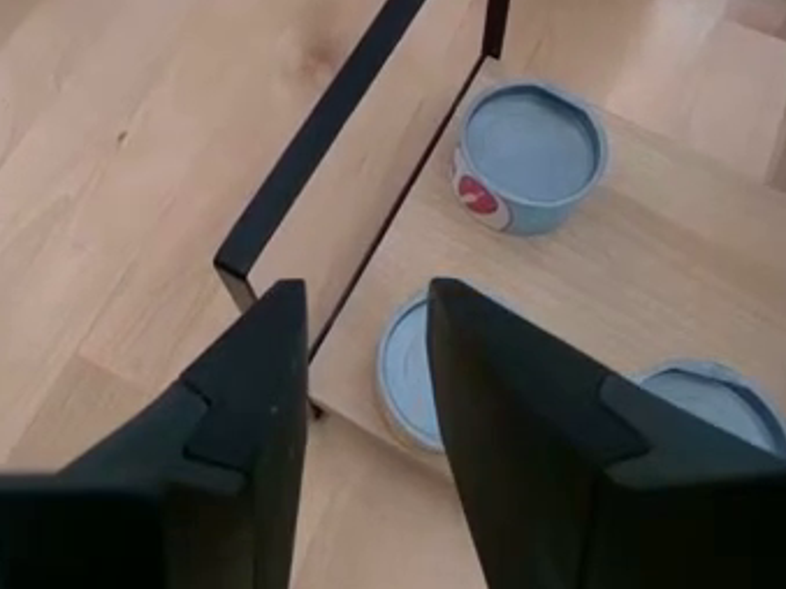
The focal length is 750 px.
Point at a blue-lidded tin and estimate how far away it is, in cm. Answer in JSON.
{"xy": [529, 149], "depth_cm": 33.4}
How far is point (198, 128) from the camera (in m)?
0.413
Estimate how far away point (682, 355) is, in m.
0.320
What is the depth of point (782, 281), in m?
0.337
